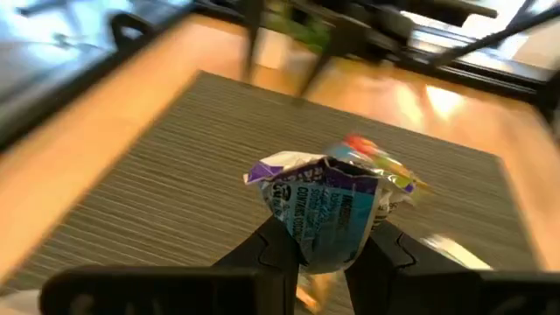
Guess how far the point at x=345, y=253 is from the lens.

About 7.4cm.

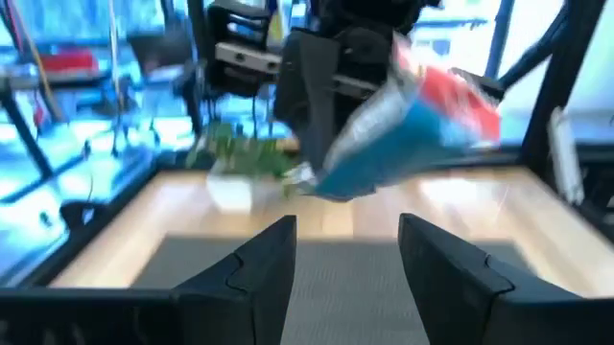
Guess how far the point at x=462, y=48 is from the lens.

About 298.4cm.

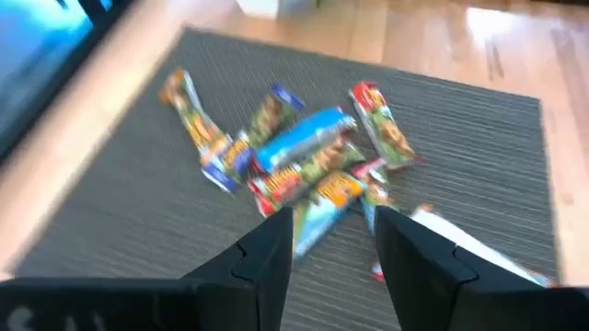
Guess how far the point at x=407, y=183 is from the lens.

About 31.8cm.

